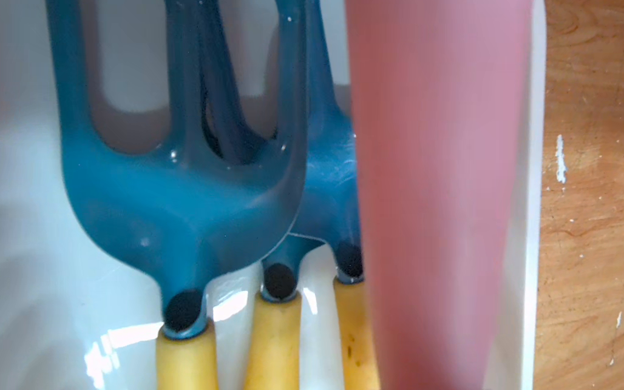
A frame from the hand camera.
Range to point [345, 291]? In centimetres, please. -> around 15.9cm
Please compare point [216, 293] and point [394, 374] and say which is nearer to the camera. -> point [394, 374]
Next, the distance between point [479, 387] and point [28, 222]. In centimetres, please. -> around 14.7cm
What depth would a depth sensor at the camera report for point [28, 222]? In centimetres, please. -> around 15.7cm
